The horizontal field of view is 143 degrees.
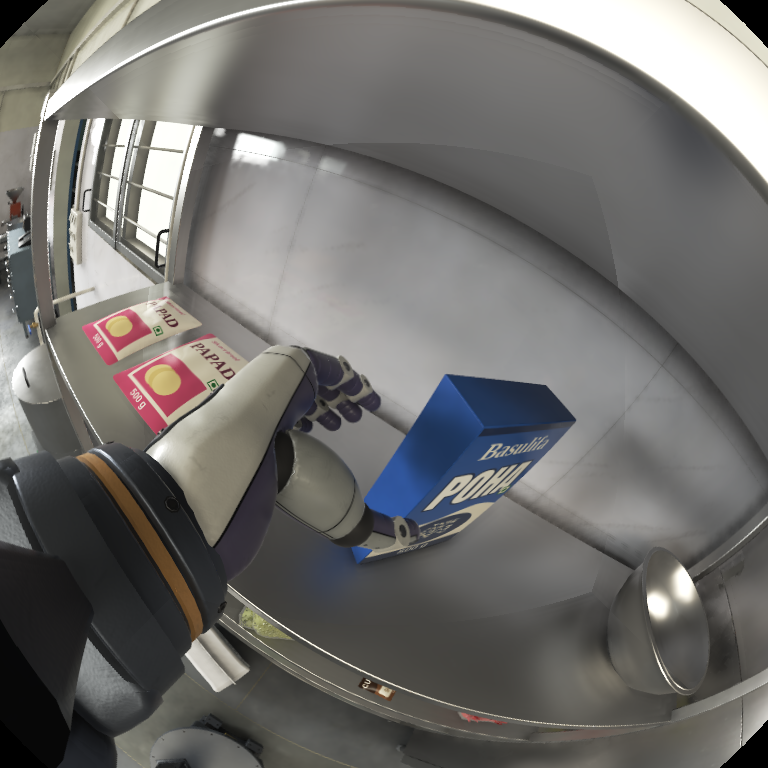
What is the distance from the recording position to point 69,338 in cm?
32.8

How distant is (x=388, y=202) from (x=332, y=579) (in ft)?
1.576

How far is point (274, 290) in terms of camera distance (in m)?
0.526

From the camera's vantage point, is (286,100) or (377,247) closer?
(286,100)

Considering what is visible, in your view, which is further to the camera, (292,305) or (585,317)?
(292,305)

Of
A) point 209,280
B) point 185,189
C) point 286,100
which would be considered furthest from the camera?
point 209,280

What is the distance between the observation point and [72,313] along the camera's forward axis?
0.366 meters

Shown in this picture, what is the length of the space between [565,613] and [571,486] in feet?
0.717

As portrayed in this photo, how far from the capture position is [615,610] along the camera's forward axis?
28.3 cm

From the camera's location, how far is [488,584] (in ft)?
1.082

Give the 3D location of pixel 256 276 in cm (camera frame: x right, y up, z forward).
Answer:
(-24.4, 20.6, 53.0)

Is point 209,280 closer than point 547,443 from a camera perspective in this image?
No

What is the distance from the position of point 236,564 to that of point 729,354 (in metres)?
0.266

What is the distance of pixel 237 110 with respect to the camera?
178 millimetres

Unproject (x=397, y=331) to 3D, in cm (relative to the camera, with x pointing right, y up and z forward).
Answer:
(2.1, 8.0, 46.5)

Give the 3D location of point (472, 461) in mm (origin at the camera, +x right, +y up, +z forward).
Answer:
(61, -53, 201)

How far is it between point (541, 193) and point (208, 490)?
7.63 inches

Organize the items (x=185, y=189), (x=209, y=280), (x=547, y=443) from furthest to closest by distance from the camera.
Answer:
1. (x=209, y=280)
2. (x=185, y=189)
3. (x=547, y=443)

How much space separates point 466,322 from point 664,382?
0.321 m

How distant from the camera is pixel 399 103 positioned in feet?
0.285

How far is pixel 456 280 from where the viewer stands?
39.7 centimetres

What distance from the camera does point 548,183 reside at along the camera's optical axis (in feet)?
0.344

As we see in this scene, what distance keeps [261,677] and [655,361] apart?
1784mm
